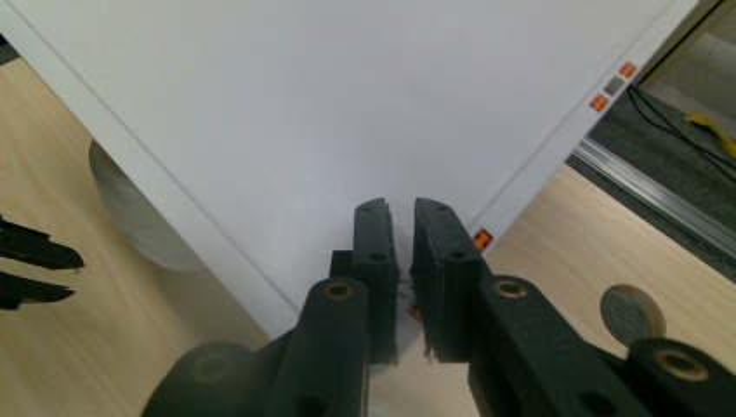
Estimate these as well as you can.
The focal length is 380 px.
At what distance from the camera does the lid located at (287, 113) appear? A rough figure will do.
~5 inches

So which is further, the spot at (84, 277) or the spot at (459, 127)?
the spot at (84, 277)

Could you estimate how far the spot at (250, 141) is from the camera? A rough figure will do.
~5 inches

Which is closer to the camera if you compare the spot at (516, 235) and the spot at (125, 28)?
the spot at (125, 28)

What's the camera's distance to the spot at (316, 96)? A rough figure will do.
~5 inches

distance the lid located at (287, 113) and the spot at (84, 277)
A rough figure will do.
~10 inches

